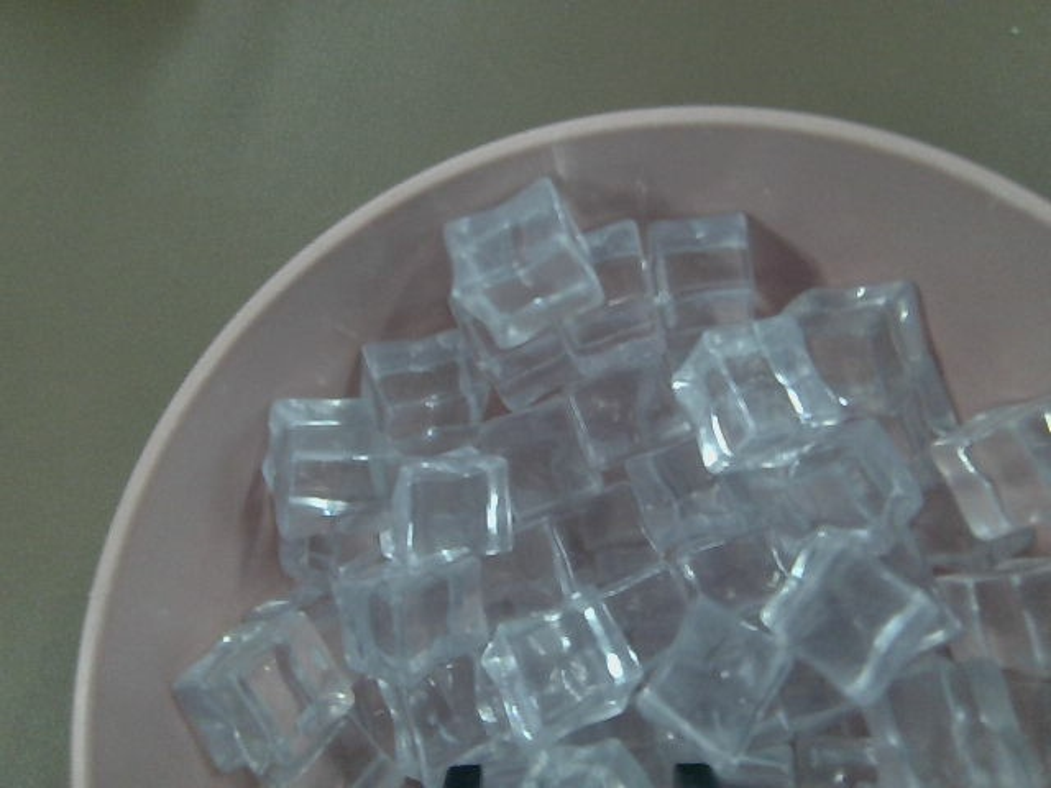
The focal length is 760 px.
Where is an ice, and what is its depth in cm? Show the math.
Location: (523, 274)
Edges: (452, 298), (582, 237)
Apparent size = √((582 − 452)² + (298 − 237)²) = 144 px
Actual size ≈ 2.8 cm
Depth = focal length × actual size ÷ apparent size = 760 × 2.8 ÷ 144 = 14.8 cm
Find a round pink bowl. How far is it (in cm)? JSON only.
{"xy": [874, 206], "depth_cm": 13.7}
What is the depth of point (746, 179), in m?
0.14
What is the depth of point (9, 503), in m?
0.25
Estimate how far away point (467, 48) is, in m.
0.26
